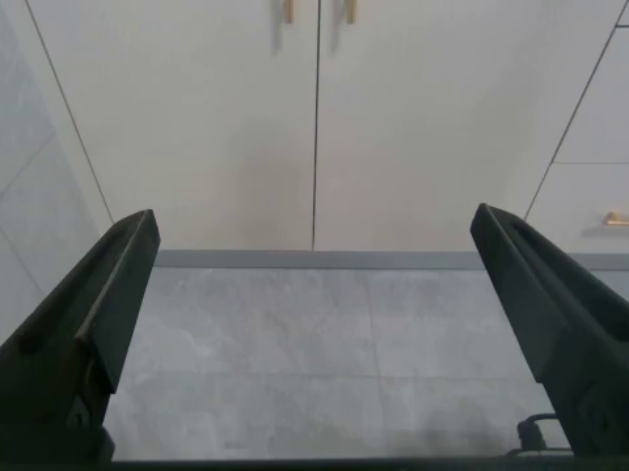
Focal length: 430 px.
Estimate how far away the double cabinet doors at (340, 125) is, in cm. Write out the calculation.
Physical size ~ 81.9 cm
Endpoints: (77, 125), (565, 125)
Apparent size = 565 - 77 = 488 px
Distance = focal length * physical size / apparent size = 430 * 81.9 / 488 = 72.2 cm
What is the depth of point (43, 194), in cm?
71.0
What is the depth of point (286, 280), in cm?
103.1
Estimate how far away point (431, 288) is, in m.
0.994
